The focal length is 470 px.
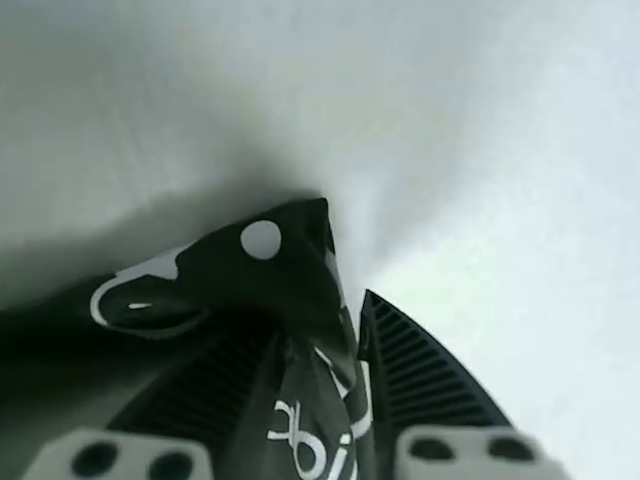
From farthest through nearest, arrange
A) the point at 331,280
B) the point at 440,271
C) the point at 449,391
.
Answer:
the point at 440,271, the point at 331,280, the point at 449,391

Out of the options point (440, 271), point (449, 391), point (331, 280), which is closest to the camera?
point (449, 391)

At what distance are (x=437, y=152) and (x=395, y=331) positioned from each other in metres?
0.056

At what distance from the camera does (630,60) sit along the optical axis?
138 millimetres

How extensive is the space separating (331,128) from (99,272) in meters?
0.077

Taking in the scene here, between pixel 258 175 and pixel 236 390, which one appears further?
pixel 258 175

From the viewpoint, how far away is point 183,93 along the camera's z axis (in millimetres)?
120

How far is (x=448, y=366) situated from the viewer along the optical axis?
0.329 feet

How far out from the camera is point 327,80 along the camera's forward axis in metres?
0.125

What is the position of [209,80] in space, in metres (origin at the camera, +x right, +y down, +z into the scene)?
(-0.028, -0.041, 0.120)

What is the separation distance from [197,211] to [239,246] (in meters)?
0.024

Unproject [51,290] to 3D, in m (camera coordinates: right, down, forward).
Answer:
(-0.076, 0.014, 0.133)

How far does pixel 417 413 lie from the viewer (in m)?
0.088

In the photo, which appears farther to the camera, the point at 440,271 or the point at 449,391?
the point at 440,271

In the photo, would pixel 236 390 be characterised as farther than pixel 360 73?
No

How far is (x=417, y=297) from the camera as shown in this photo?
0.507 ft

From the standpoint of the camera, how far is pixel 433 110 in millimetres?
133

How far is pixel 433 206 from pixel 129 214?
88mm

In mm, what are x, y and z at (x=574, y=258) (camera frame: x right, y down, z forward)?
(86, 6, 160)

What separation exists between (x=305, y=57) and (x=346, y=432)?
0.319 ft

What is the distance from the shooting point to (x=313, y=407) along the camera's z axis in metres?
0.122

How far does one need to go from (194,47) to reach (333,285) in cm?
6.8

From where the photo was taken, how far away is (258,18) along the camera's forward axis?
116mm
